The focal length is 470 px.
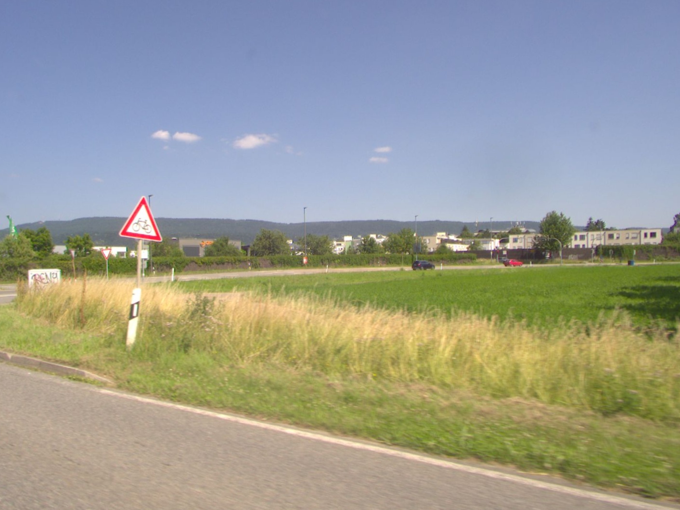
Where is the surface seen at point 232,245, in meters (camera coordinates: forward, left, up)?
(75.69, 17.52, 1.49)

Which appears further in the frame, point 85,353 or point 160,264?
point 160,264

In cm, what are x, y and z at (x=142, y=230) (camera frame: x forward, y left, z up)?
(802, 348, 42)

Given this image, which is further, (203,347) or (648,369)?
(203,347)

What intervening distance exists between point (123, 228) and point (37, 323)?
5468 mm

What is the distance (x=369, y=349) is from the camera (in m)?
6.92

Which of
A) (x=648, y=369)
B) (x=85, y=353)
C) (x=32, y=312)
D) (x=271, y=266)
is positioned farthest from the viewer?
(x=271, y=266)

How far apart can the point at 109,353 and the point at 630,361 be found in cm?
712

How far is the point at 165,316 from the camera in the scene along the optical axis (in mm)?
8376

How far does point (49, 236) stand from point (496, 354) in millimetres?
81668

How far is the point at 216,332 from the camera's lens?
8.47m

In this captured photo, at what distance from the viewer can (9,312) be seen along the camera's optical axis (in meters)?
13.6

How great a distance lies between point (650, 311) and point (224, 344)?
1876 centimetres

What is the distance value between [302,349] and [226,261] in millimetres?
65511

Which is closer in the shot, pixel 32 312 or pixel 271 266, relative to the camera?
pixel 32 312

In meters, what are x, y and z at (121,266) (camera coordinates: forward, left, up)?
(57.44, 27.65, -1.36)

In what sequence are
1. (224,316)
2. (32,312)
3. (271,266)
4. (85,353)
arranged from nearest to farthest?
(85,353) → (224,316) → (32,312) → (271,266)

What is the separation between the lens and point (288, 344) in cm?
755

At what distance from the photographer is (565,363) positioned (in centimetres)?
712

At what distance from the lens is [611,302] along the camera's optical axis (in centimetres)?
2666

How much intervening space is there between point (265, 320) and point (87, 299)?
5.01 metres

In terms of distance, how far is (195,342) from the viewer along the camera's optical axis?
798cm

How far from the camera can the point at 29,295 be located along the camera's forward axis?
1461 cm
